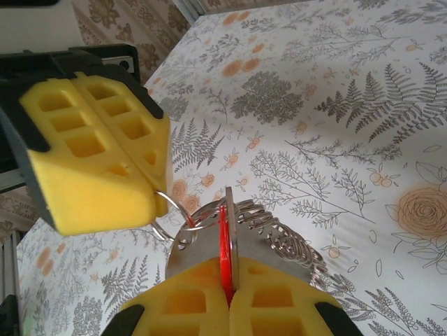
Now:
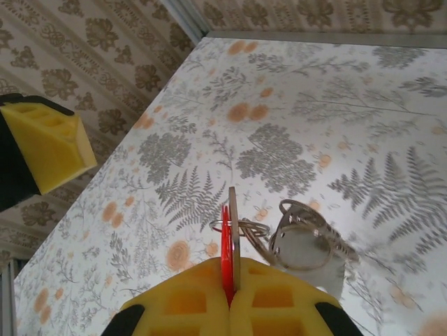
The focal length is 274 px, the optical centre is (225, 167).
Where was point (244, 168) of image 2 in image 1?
[237, 110]
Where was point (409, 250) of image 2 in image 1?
[387, 143]
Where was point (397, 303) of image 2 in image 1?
[376, 185]
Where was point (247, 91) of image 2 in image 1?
[240, 50]
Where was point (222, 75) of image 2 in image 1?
[217, 42]
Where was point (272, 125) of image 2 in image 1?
[263, 72]
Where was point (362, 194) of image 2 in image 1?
[345, 109]
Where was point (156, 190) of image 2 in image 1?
hidden
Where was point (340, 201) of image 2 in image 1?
[325, 118]
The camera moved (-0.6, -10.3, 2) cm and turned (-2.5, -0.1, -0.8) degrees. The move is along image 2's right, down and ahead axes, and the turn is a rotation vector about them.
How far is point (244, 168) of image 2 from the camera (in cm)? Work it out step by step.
Same point in image 1: (237, 110)
Lens distortion: small
Corrected for the turn = (237, 110) rotated by (2.5, 0.1, 0.8) degrees = (238, 98)
Shift in y = 98 − 168 = -70 px
Pixels from centre = 98 − 167 = -69 px
Depth = (focal length × move down − pixels from centre × move ahead) ÷ shift = (274 × (-10.3) − (-69) × 2) ÷ (-70) = (-2822.2 − (-138)) ÷ (-70) = -2684.2 ÷ (-70) = 38.3 cm
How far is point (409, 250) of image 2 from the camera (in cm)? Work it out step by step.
Same point in image 1: (387, 143)
Lens distortion: small
Corrected for the turn = (387, 143) rotated by (2.5, 0.1, 0.8) degrees = (389, 133)
Shift in y = 133 − 250 = -117 px
Pixels from centre = 133 − 167 = -34 px
Depth = (focal length × move down − pixels from centre × move ahead) ÷ shift = (274 × (-10.3) − (-34) × 2) ÷ (-117) = (-2822.2 − (-68)) ÷ (-117) = -2754.2 ÷ (-117) = 23.5 cm
